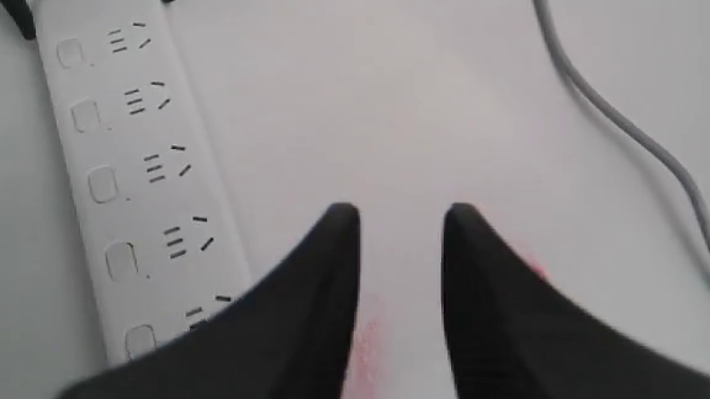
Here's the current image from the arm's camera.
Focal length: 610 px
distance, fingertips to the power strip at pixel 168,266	0.221 meters
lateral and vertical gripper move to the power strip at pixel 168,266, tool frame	left by 0.112 meters and down by 0.106 meters
